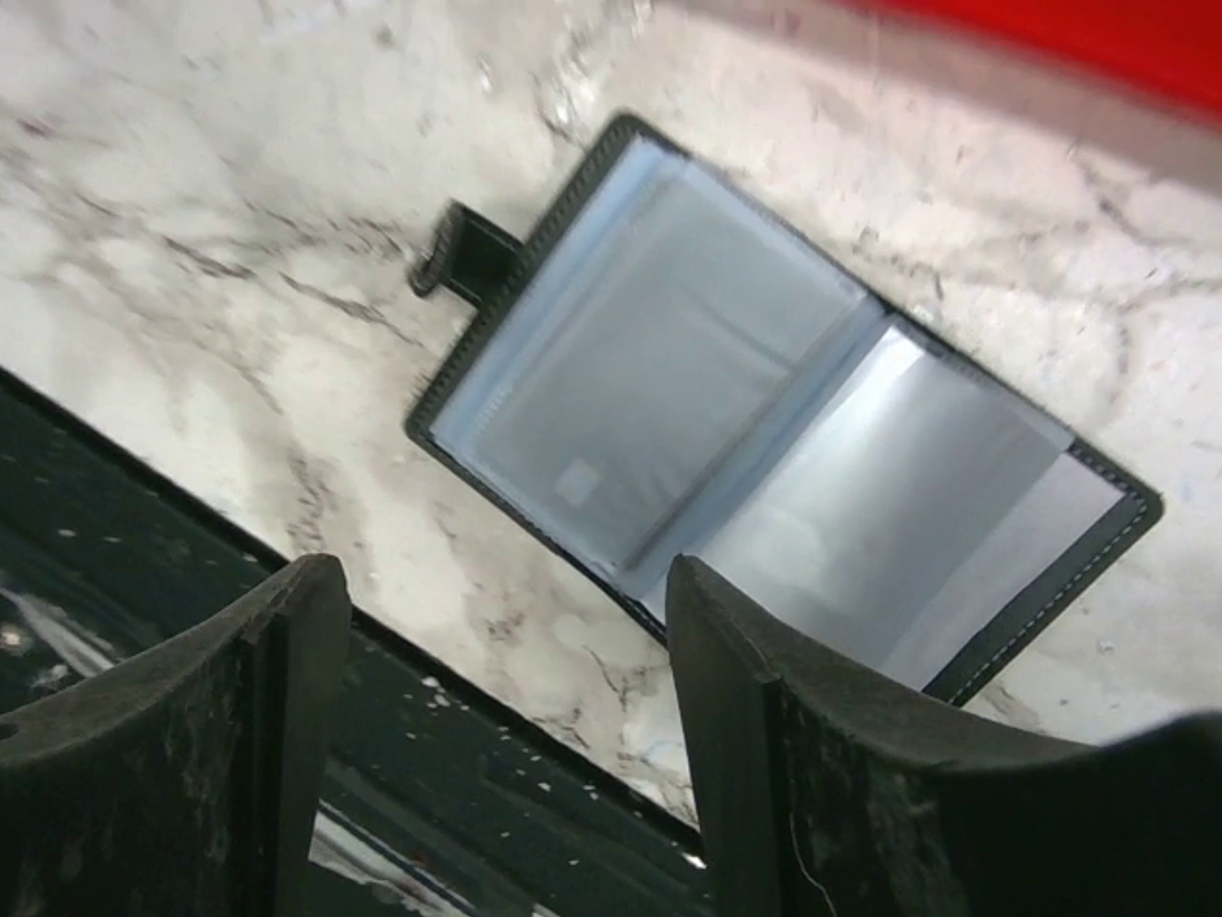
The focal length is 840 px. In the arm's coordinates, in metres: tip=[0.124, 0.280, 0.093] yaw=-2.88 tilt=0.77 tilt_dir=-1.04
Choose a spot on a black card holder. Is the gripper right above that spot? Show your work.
Black card holder: at (474, 262)
Where the gripper would land: (587, 502)
Error right in the image ≈ -0.032 m
Error up in the image ≈ 0.063 m
Image right, in the arm's axes = (cos(yaw), sin(yaw)) = (cos(-2.88), sin(-2.88)) = (-0.966, -0.259)
Image up, in the arm's axes = (-sin(yaw), cos(yaw)) = (0.259, -0.966)
Move = error right * image right + error up * image up = -0.032 * (-0.966, -0.259) + 0.063 * (0.259, -0.966) = (0.047, -0.053) m
Goal = tip + move = (0.124, 0.280) + (0.047, -0.053) = (0.171, 0.227) m
Distance to move = sqrt(0.047^2 + (-0.053)^2) = 0.071 m
Lined up (within 0.02 m)? 0.071 >= 0.02, so no
